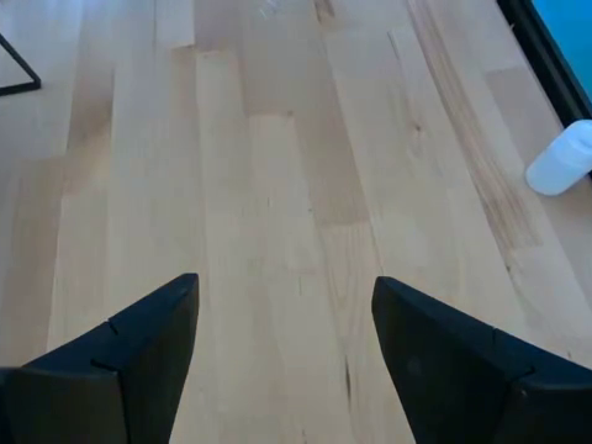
Prompt: Does the white bottle at <583, 143> lie left or right of the jaws?
Response: right

Prompt: Is the gripper going to be short of the white bottle at <583, 143> even after moving 0.1 m in the direction it points?
Response: yep

Prompt: image from the wrist: is it up or down to get on the white bottle at <583, 143>
Response: up

